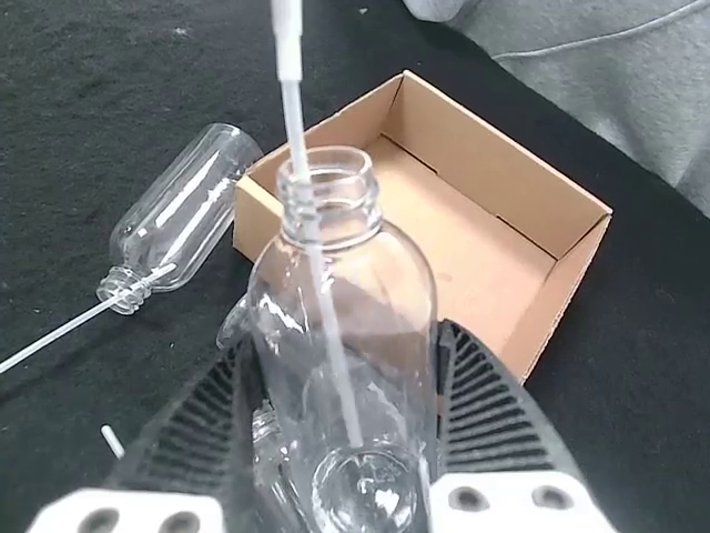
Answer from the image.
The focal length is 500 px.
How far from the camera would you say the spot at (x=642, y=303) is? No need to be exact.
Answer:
0.33 m
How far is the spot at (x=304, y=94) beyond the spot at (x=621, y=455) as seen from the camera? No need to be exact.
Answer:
0.10 m
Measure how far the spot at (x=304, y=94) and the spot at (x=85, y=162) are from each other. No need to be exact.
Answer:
0.16 m
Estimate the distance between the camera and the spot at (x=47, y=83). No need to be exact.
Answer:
0.31 m
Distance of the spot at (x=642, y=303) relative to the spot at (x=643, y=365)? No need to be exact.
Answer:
0.05 m
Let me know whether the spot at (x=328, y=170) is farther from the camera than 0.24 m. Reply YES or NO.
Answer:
NO
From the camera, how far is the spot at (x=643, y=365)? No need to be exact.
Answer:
0.30 m
